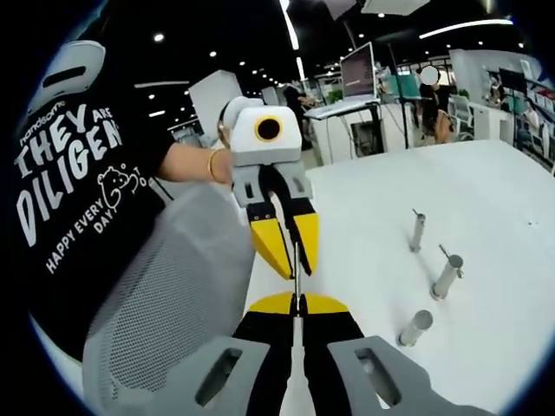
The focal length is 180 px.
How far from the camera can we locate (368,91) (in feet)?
1.766

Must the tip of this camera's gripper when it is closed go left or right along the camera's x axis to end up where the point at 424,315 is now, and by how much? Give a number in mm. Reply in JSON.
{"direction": "right", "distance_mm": 105}

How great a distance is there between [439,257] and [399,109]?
2.094 metres

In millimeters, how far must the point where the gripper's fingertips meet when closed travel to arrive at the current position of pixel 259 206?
78

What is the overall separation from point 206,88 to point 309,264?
15.429 feet

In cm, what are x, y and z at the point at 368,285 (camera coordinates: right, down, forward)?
(10.4, 9.7, 21.0)

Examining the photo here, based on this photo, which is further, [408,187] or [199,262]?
[408,187]

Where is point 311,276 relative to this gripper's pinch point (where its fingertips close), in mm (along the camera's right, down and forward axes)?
(28, 32, 127)

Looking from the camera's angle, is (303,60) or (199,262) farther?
(303,60)

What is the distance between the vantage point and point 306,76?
3.991m

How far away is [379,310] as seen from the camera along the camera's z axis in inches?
6.93

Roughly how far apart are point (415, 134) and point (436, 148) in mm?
1979

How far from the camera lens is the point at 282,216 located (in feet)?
1.339

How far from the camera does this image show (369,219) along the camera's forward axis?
0.311m

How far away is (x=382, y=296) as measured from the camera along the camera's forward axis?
0.620ft

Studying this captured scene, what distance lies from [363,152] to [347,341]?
2.550 meters

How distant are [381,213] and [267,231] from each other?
0.261m

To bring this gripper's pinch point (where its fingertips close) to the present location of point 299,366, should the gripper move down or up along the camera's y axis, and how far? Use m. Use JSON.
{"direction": "down", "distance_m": 0.107}

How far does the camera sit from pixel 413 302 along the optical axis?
0.165 m

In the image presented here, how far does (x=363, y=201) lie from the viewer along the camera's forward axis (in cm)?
36.2

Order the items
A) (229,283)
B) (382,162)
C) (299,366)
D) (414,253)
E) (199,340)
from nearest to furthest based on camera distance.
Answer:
(299,366), (199,340), (414,253), (229,283), (382,162)

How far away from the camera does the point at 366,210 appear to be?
336 millimetres

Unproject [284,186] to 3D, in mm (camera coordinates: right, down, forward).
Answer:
(-5, -25, 185)

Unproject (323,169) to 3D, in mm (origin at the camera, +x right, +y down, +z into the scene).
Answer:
(106, -132, 559)

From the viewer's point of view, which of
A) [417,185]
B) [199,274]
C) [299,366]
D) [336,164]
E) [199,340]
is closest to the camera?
[299,366]

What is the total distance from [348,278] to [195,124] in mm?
5532
